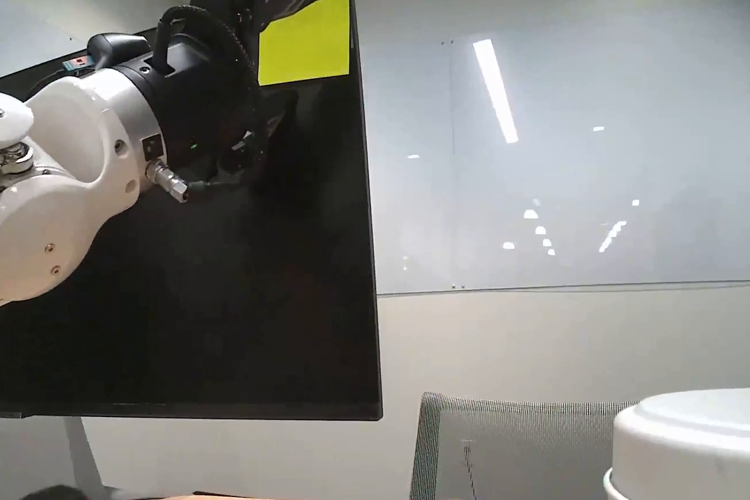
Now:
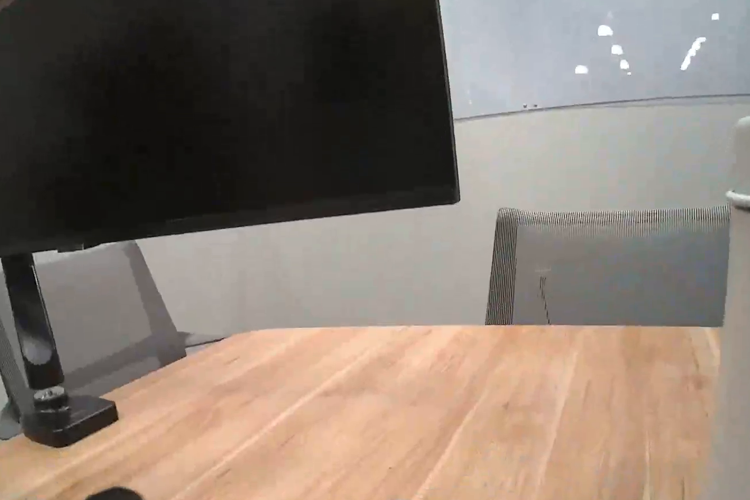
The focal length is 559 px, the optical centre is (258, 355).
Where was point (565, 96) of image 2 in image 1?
[491, 279]
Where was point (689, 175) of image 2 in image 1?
[607, 354]
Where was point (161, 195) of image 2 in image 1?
[102, 380]
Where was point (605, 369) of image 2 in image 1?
out of view
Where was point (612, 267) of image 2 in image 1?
[530, 453]
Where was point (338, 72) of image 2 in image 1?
[275, 297]
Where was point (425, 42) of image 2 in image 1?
[353, 282]
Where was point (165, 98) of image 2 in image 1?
[116, 295]
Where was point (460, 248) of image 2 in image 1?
[392, 410]
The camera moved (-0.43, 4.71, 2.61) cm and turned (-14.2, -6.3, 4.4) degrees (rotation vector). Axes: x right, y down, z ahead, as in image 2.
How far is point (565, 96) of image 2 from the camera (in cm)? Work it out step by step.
Match in image 1: (491, 279)
Lens distortion: too large to triangulate
Depth by eye ≈ 225.5 cm
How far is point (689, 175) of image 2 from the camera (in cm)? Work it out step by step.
Match in image 1: (607, 354)
Lens distortion: too large to triangulate
Depth by eye ≈ 205.9 cm
